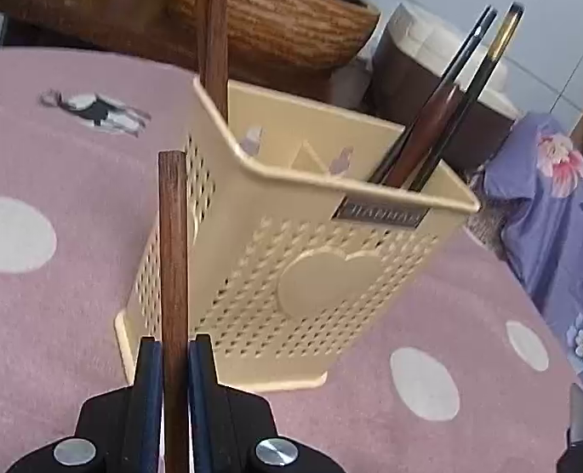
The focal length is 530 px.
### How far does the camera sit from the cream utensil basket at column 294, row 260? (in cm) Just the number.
22.1

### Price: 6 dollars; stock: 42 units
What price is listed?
The listed price is 6 dollars.

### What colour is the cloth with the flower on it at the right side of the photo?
The cloth is purple-blue.

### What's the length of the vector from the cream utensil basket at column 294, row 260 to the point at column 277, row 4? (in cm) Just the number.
57.5

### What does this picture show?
A gripper holds a brown wooden stick in front of a cream perforated holder with chopsticks in it, on a pink cloth with white dots.

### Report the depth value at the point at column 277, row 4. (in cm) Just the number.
68.8

